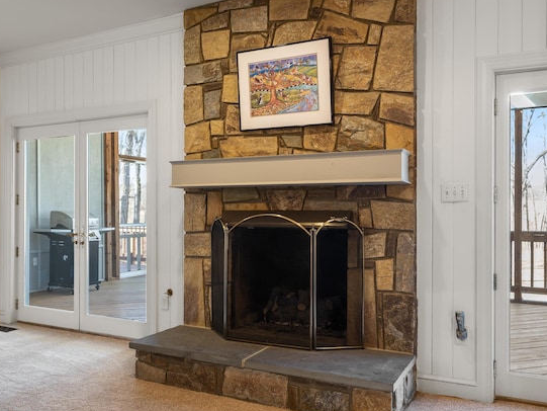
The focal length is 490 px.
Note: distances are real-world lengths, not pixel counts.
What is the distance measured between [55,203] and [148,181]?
46.4 inches

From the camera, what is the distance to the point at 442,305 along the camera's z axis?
2877 millimetres

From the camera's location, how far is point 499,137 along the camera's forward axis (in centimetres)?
279

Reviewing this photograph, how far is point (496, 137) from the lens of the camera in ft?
9.16

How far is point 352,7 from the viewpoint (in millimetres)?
2991

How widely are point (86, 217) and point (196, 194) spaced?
4.13 feet

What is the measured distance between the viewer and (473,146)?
2.79 m

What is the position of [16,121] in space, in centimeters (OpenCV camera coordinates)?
(-241, -78, 460)

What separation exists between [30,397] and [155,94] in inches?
88.6

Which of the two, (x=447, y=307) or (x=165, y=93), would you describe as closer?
(x=447, y=307)

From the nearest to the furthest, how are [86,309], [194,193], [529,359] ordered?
[529,359], [194,193], [86,309]

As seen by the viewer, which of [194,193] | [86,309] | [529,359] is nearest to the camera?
[529,359]

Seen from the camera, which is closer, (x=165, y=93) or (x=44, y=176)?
(x=165, y=93)

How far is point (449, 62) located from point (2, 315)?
174 inches

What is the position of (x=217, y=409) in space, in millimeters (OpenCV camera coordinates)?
(-297, 1090, 2642)

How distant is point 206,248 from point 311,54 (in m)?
1.52

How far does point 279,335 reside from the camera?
3.12 metres

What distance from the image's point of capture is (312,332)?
2949 millimetres

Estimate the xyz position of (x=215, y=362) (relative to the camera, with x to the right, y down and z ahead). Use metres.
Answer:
(-0.33, 0.90, 2.83)

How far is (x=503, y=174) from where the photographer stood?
2.78 meters

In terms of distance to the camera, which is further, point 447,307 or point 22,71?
point 22,71

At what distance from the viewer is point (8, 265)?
465cm

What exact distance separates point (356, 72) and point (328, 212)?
0.87m
